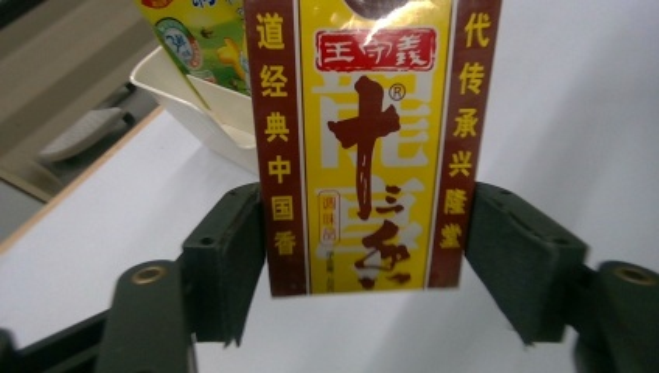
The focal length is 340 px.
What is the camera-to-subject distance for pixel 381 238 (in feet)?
0.28

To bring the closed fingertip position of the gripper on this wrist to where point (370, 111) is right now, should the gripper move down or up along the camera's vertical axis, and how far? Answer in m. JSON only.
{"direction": "up", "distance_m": 0.024}

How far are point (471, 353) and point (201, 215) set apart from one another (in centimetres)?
22.3

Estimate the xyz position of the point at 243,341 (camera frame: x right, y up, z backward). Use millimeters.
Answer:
(-54, -96, -209)

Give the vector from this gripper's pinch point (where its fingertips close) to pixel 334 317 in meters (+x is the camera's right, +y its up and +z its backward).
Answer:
(-0.007, -0.070, -0.085)

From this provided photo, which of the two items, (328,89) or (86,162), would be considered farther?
(86,162)

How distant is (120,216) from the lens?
320mm

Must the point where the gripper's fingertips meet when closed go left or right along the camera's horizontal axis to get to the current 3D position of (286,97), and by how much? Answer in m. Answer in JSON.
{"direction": "left", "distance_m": 0.019}

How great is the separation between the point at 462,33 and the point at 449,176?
0.03 metres

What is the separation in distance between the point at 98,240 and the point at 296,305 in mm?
219

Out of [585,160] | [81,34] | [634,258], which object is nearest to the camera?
[634,258]

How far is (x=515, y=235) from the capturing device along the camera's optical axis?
2.71 inches

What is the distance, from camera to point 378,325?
189 mm

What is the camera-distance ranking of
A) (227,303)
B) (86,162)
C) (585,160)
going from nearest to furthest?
(227,303) → (585,160) → (86,162)

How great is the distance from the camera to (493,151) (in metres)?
0.23

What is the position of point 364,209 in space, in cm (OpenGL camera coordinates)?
(0.8, -0.5, -8.2)

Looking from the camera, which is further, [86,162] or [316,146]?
[86,162]

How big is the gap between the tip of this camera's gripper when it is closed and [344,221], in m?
0.03

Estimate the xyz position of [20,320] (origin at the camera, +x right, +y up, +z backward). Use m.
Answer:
(-0.260, -0.113, -0.282)

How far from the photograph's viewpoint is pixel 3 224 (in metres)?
1.11

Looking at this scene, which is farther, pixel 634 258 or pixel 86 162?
pixel 86 162

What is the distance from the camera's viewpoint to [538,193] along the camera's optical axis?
0.663ft

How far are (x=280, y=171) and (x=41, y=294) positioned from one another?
0.34m

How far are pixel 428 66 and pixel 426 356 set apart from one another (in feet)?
0.50

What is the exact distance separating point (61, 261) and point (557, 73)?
450mm

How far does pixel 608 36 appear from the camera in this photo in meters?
0.25

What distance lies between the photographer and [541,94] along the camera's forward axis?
244 millimetres
